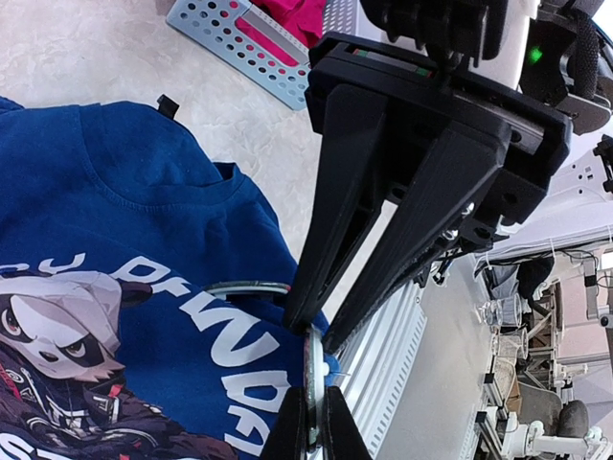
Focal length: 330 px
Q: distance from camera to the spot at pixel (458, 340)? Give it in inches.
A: 24.0 inches
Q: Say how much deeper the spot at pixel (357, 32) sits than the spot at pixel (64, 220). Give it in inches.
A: 7.6 inches
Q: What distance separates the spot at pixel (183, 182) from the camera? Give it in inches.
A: 9.8 inches
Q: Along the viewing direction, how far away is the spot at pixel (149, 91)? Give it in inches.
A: 10.1 inches
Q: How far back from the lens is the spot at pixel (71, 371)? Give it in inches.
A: 4.0 inches
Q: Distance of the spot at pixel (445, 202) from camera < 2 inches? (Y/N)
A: N
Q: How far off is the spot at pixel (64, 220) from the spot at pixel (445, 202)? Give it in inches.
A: 8.8 inches
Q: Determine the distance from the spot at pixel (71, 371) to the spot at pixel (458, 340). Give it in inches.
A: 26.5 inches
